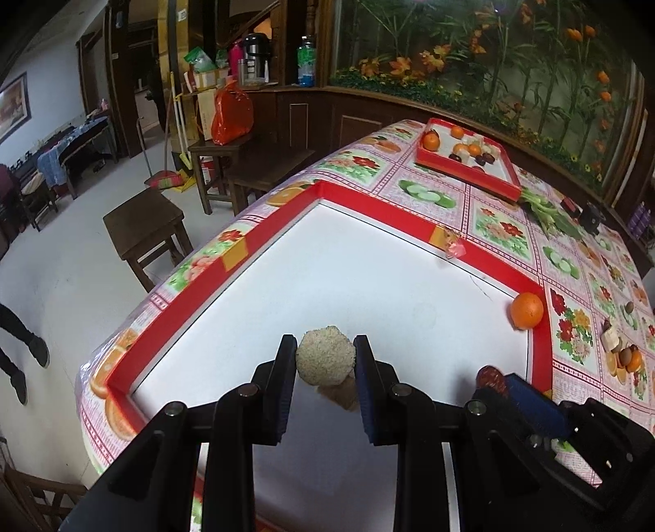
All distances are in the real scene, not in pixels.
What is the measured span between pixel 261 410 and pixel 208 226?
143.4cm

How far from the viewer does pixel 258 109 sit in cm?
107.0

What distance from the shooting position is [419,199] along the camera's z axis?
28.6 centimetres

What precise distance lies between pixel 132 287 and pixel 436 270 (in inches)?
52.30

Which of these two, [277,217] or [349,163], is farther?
[349,163]

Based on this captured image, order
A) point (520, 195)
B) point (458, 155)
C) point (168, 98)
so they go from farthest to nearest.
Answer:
1. point (168, 98)
2. point (458, 155)
3. point (520, 195)

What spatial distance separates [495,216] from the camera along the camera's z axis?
0.285m

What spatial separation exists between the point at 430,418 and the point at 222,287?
15.3cm

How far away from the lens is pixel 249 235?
0.176 m

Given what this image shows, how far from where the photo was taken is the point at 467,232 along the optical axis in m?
0.252

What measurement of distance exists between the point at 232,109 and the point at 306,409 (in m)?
1.288

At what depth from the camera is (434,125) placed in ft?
1.617

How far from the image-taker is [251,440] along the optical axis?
0.206ft

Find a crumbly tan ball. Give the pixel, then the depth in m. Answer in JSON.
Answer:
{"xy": [326, 359], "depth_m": 0.101}

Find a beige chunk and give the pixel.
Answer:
[342, 395]

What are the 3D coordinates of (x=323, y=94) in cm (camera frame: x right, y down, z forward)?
(-0.7, -91.6, 103.0)

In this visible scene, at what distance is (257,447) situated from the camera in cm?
10.8

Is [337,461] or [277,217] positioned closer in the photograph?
[337,461]

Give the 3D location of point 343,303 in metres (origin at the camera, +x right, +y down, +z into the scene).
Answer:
(0.013, 0.018, 0.173)
